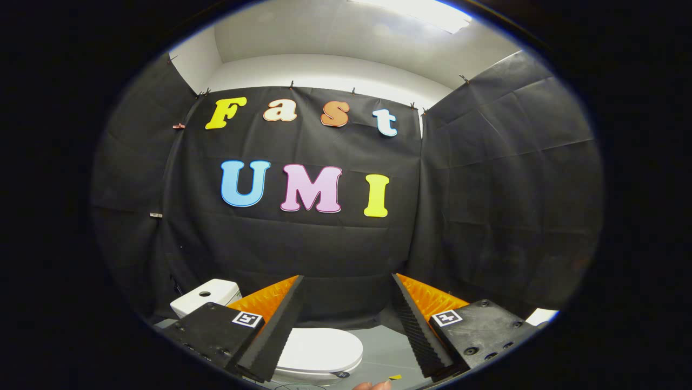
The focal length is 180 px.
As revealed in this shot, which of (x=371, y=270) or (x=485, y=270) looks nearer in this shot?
(x=485, y=270)

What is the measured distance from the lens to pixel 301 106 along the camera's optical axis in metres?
1.099

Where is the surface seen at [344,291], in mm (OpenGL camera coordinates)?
(-42, -684, -1054)

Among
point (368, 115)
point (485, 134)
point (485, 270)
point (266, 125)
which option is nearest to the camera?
point (485, 270)

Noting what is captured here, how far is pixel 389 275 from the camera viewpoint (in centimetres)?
116.5

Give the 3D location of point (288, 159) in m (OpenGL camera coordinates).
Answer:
(-0.386, 0.308, -1.040)

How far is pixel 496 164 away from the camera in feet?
2.298

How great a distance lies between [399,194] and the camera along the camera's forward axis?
1243 mm

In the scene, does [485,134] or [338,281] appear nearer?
[485,134]

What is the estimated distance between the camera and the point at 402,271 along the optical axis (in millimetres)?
1202

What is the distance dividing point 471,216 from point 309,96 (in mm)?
1482

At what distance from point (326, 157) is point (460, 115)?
1024 millimetres

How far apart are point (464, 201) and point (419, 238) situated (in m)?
0.443

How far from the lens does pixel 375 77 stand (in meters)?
1.369

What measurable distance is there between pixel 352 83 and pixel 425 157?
3.363ft

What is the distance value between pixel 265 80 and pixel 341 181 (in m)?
1.246

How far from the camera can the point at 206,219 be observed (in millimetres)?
819

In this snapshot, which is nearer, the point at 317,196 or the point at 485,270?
the point at 485,270

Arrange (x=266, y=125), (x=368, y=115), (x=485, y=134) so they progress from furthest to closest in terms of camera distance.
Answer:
1. (x=368, y=115)
2. (x=266, y=125)
3. (x=485, y=134)

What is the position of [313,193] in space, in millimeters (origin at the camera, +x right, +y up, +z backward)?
(-226, 61, -1062)

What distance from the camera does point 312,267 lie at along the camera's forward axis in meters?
1.000

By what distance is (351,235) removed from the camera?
109.7cm

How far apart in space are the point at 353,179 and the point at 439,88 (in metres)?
2.044
